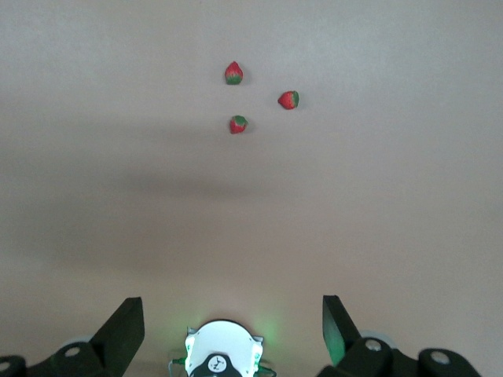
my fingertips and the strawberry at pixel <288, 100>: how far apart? About 441 mm.
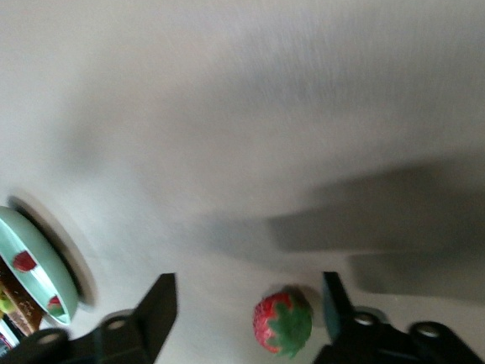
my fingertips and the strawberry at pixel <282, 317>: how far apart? About 32 mm.
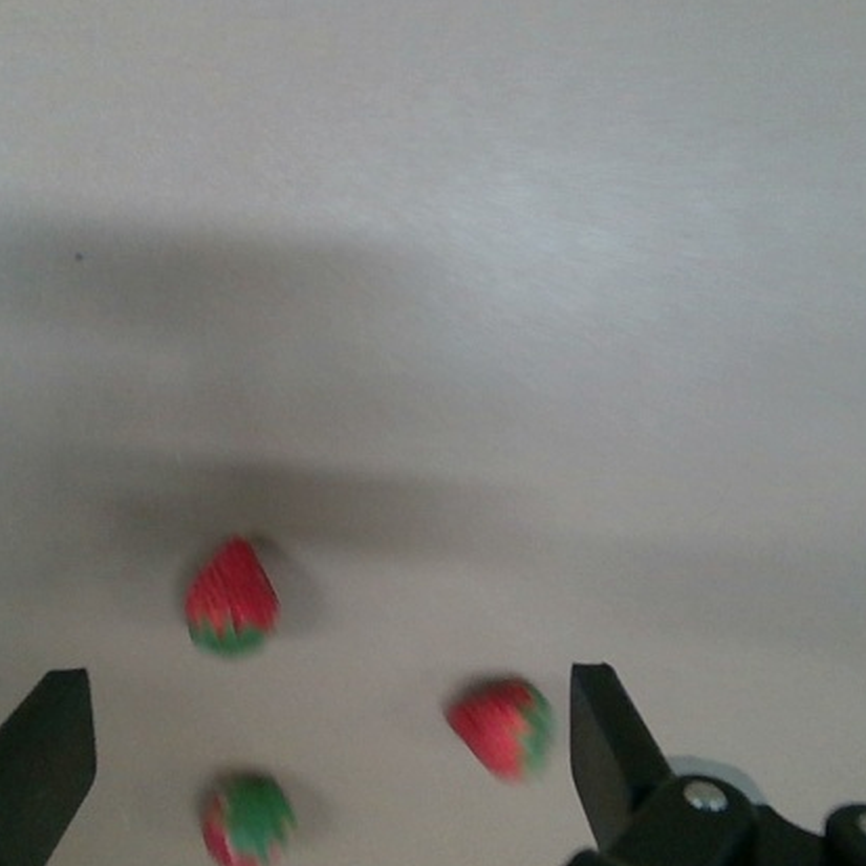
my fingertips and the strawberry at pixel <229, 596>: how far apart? About 114 mm.
